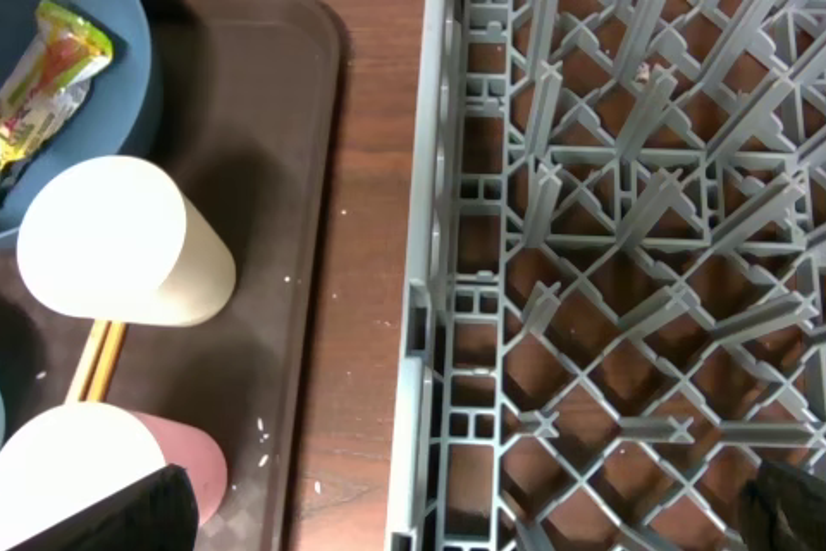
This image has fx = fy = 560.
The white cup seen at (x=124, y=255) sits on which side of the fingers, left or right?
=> left
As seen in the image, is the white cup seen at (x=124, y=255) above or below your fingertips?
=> above
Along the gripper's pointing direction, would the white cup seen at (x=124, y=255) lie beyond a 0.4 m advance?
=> no
